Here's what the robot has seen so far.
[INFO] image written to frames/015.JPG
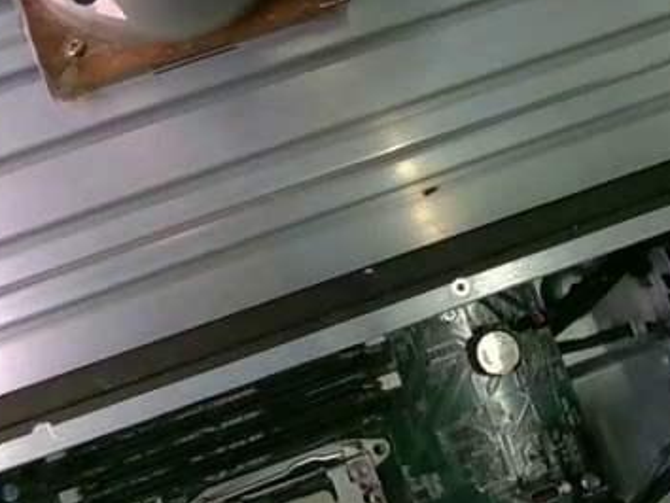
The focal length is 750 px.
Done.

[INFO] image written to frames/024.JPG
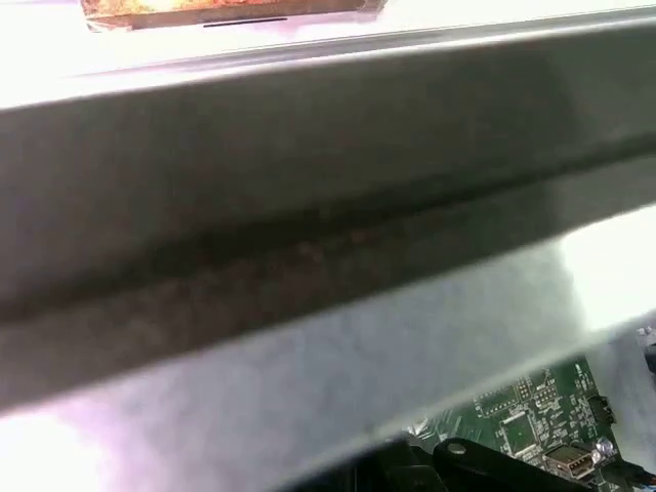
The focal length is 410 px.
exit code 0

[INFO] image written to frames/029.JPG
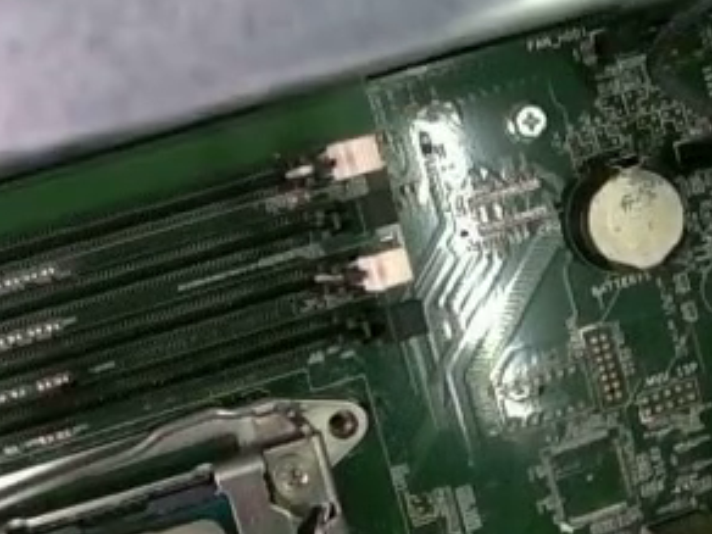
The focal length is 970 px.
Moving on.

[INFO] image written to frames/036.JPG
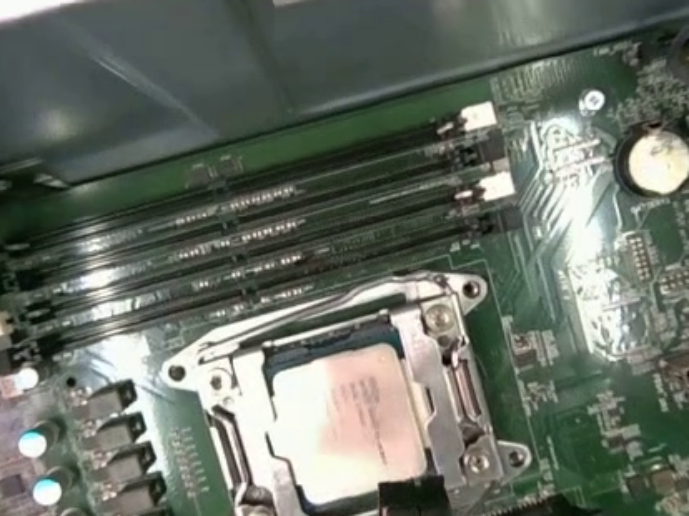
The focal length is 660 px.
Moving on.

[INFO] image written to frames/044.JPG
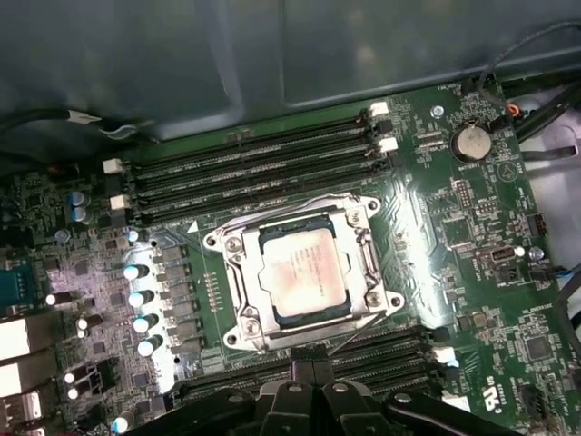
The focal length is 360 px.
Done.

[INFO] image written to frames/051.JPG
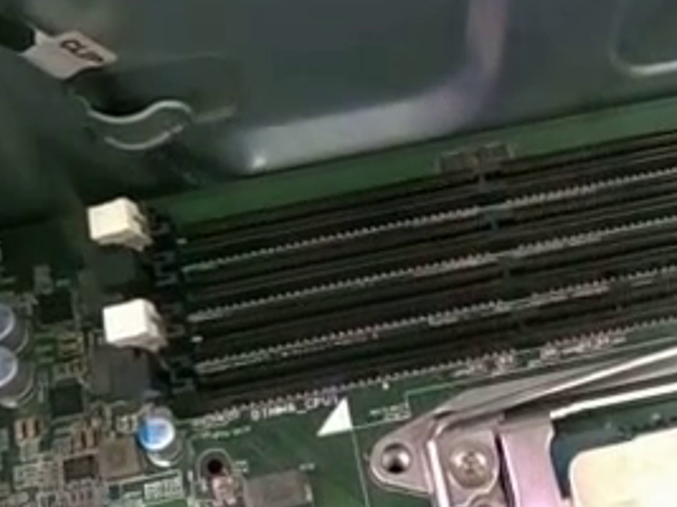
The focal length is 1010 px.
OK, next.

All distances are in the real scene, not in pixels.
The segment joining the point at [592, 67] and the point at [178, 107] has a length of 7.8 centimetres.
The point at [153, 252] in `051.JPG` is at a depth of 18.6 centimetres.
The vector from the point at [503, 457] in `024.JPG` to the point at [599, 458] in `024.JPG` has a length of 9.0 centimetres.
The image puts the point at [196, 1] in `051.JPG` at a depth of 16.5 centimetres.
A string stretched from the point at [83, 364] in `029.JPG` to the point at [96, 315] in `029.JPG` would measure 0.9 centimetres.
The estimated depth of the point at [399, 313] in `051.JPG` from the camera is 18.7 centimetres.
